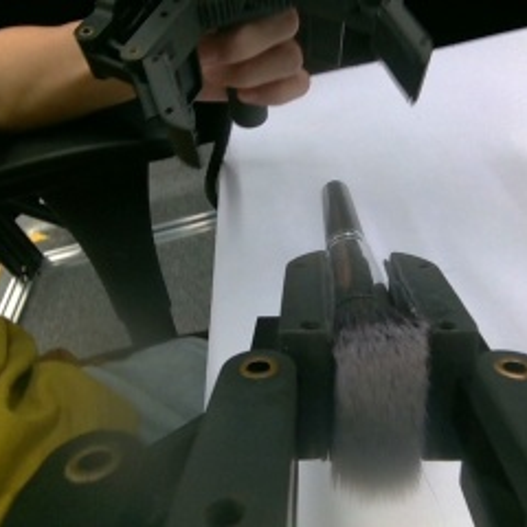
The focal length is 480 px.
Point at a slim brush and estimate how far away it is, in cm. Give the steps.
Location: (383, 341)
Opposite edges: (336, 338), (426, 336)
Span in pixels = sqrt((426 - 336)^2 + (338 - 336)^2) = 90 px
Physical span ≈ 1.4 cm
Depth = focal length * physical span / span in pixels = 480 * 1.4 / 90 = 7.5 cm
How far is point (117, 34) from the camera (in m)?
0.20
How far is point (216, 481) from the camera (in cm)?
5.1
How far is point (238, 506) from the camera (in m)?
0.05
